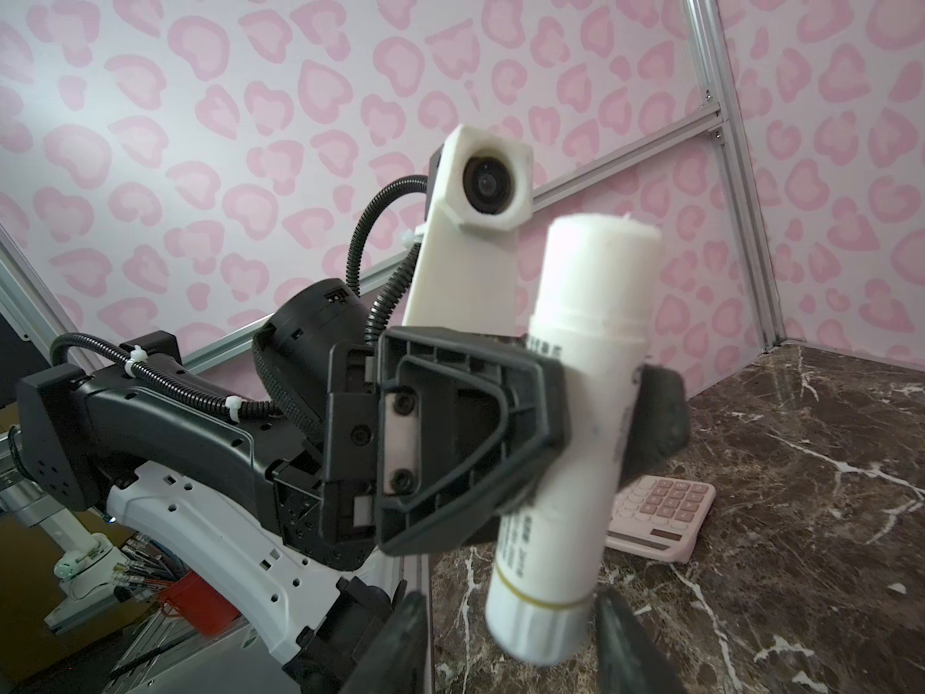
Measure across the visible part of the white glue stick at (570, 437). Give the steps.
Physical size ≈ 8.5 cm
Opposite edges: (530, 663), (610, 215)
Size in pixels = √((610 − 530)² + (663 − 215)²) = 455 px
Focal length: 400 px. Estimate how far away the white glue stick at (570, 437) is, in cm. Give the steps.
Depth = focal length × physical size / size in pixels = 400 × 8.5 / 455 = 7.5 cm
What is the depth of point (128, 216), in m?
0.541
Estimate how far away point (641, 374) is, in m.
0.086
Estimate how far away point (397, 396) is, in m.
0.123
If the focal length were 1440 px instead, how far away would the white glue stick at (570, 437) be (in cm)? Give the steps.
Depth = focal length × physical size / size in pixels = 1440 × 8.5 / 455 = 26.9 cm
